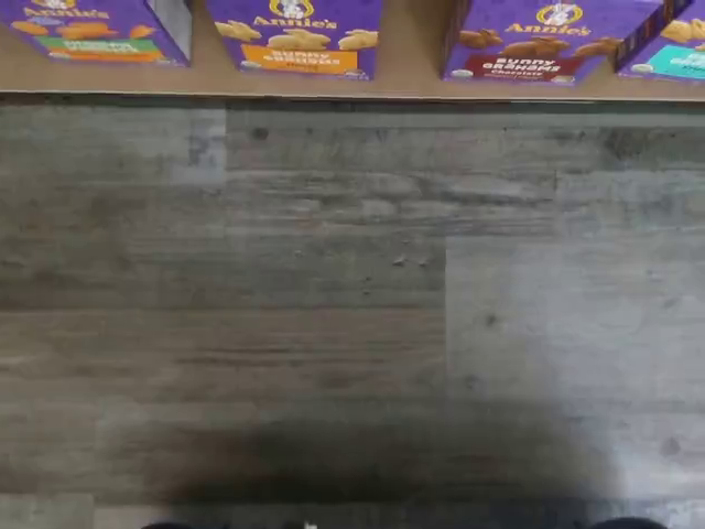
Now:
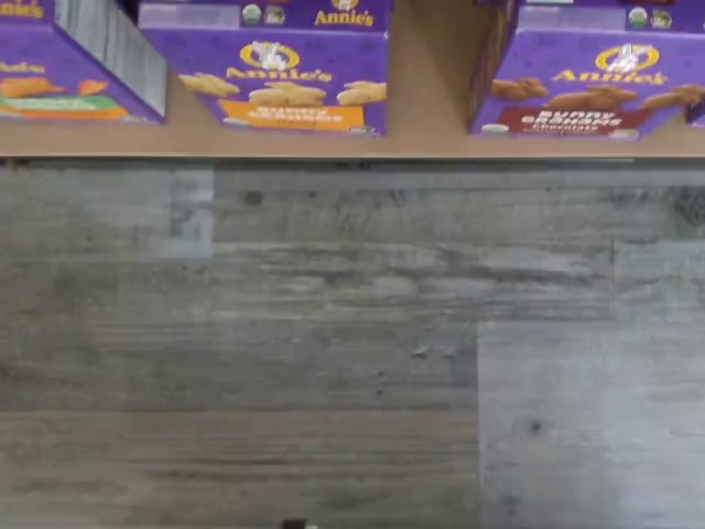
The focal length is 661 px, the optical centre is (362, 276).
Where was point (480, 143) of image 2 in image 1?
[450, 86]
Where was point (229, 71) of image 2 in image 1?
[257, 19]
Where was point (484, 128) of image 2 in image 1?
[453, 73]
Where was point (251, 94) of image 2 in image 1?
[270, 39]
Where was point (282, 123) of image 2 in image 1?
[290, 66]
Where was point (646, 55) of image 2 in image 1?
[572, 12]
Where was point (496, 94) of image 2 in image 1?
[463, 43]
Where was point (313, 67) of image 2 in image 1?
[323, 17]
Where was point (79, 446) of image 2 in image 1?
[116, 339]
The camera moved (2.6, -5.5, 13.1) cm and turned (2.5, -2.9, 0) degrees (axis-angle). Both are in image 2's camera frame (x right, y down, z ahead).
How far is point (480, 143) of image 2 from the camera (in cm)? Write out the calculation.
Match in image 1: (450, 86)
Lens distortion: small
Without the rotation = (450, 86) rotated by (-2.5, 2.9, 0) degrees = (483, 115)
Parallax in y = 115 − 143 = -28 px
Pixels from centre = 115 − 276 = -161 px
Depth = (focal length × move down − pixels from centre × move ahead) / parallax = (661 × (-5.5) − (-161) × 13.1) / (-28) = (-3635.5 − (-2109.1)) / (-28) = -1526.4 / (-28) = 54.5 cm
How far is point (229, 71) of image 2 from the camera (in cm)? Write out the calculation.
Match in image 1: (257, 19)
Lens distortion: small
Without the rotation = (257, 19) rotated by (-2.5, 2.9, 0) degrees = (292, 53)
Parallax in x = 292 − 229 = 63 px
Pixels from centre = 292 − 362 = -70 px
Depth = (focal length × move right − pixels from centre × move ahead) / parallax = (661 × 2.6 − (-70) × 13.1) / 63 = (1718.6 − (-917)) / 63 = 2635.6 / 63 = 41.8 cm
